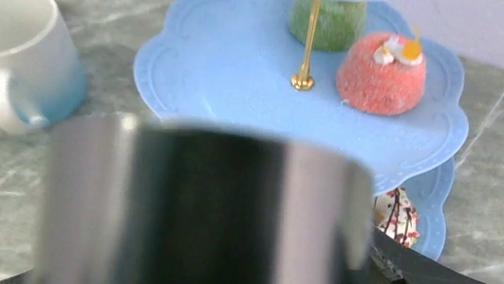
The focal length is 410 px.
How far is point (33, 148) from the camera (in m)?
0.356
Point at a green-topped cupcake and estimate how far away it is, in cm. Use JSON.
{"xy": [343, 14], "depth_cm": 27.7}
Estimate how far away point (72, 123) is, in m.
0.373
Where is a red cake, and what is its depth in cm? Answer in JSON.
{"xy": [382, 67], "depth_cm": 24.3}
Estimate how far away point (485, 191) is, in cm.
34.9
